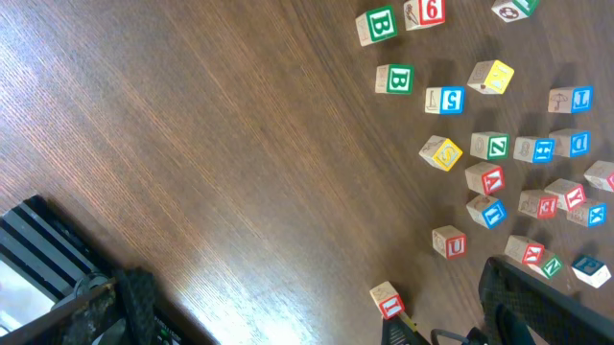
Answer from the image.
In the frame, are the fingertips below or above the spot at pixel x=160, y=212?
The fingertips appear below the spot at pixel x=160, y=212 in the frame.
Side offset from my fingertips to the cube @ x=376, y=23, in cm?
Compared with the fingertips, the cube @ x=376, y=23 sits off to the side by 7.1 cm right.
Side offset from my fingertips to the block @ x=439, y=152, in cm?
Compared with the fingertips, the block @ x=439, y=152 sits off to the side by 15.7 cm right.
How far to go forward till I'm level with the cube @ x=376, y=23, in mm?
Along where the gripper points, the separation between its tips and the cube @ x=376, y=23 is 284 mm.
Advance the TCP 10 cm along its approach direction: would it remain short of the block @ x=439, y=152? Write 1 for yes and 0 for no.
1
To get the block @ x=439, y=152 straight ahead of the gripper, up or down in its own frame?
To aim directly at the block @ x=439, y=152, the end effector must shift, in its own frame, down.
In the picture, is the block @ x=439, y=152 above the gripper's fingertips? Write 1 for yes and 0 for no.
1.
